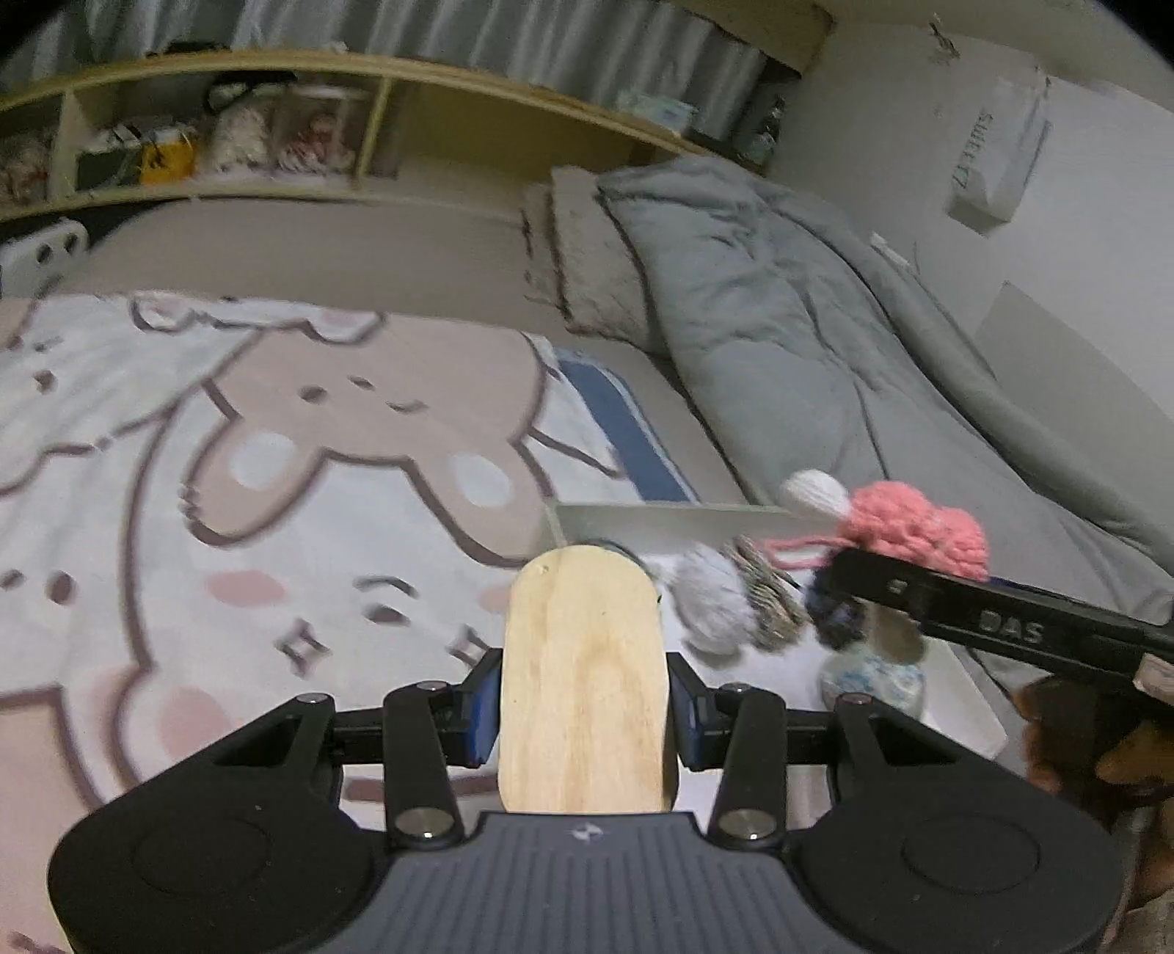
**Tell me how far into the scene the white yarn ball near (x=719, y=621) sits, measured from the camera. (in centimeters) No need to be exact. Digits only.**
34

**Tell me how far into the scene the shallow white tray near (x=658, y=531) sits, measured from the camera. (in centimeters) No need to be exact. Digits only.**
40

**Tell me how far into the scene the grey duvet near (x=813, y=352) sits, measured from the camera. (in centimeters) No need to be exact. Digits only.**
65

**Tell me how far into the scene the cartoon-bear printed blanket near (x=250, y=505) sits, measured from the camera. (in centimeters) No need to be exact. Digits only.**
31

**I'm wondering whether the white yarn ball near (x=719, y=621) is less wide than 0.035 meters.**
No

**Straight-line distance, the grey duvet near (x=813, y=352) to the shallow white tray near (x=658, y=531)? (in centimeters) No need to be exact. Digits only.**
42

